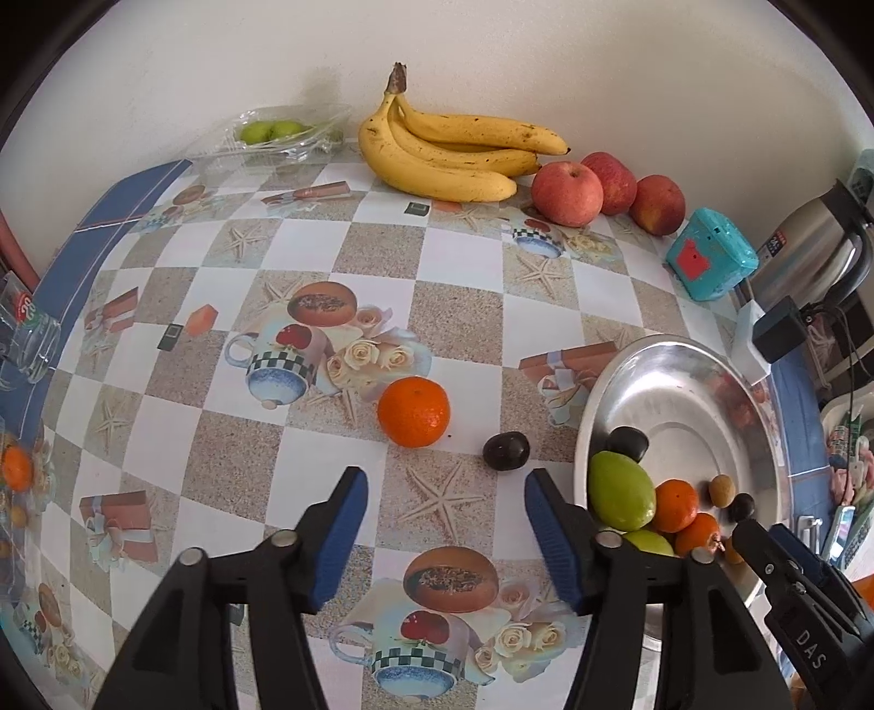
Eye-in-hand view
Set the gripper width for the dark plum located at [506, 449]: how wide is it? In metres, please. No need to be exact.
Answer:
0.03 metres
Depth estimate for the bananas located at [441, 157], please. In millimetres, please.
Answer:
285 millimetres
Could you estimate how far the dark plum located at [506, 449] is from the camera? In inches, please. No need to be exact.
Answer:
7 inches
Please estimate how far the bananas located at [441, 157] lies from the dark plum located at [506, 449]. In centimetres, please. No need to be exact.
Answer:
29 centimetres
